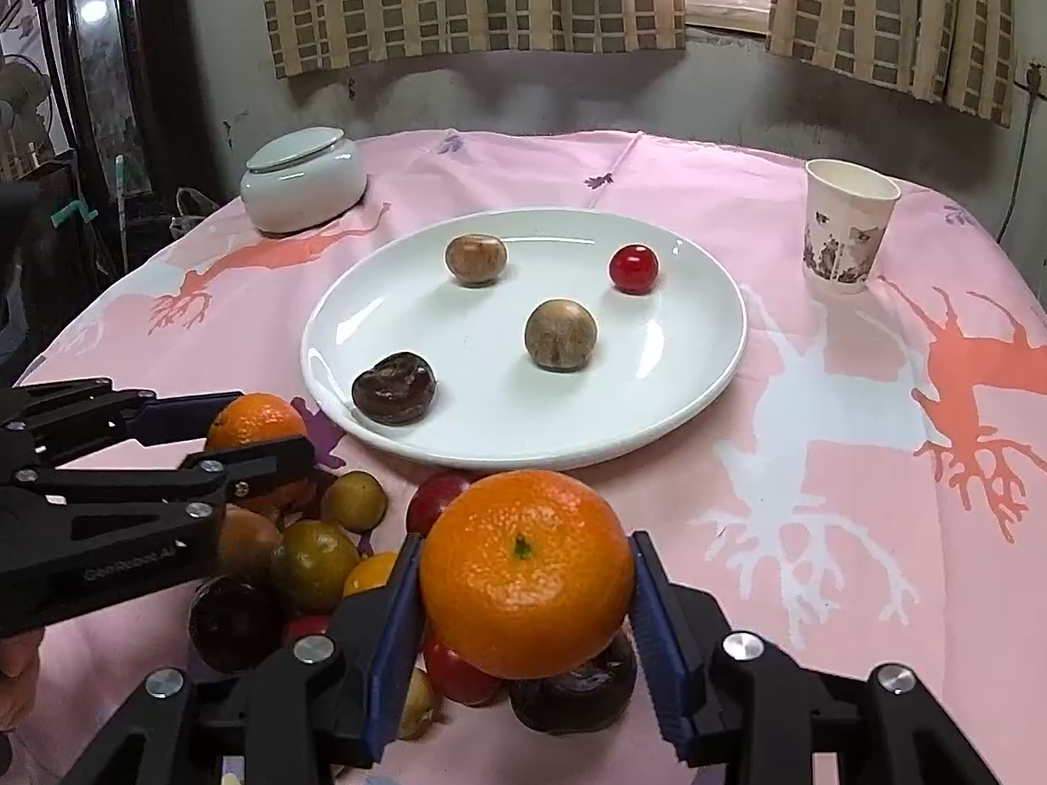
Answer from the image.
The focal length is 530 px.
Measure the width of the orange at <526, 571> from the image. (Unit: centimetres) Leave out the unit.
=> 4.1
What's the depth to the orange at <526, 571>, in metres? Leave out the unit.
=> 0.093
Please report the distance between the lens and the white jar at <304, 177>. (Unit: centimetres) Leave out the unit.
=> 44.9
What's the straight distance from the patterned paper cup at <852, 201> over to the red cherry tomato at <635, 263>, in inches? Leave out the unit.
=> 6.0
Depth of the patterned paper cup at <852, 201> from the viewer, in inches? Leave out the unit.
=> 10.9
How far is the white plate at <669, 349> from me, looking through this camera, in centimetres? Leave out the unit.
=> 29.6
